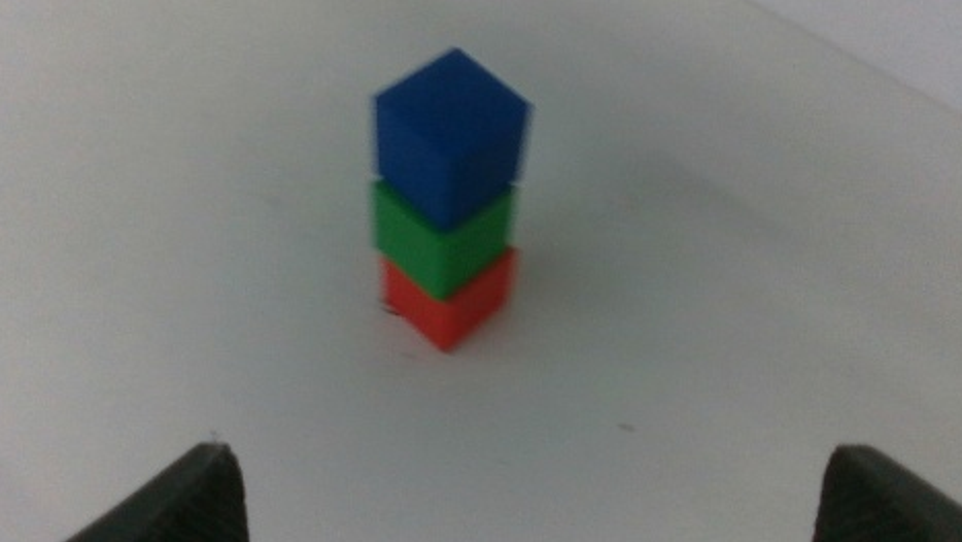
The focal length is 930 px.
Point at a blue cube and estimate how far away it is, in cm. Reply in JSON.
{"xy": [452, 116], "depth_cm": 39.2}
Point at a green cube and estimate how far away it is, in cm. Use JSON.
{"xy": [439, 258], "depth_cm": 43.1}
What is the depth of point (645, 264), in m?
0.54
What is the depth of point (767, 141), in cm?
59.9
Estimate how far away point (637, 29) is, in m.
0.65
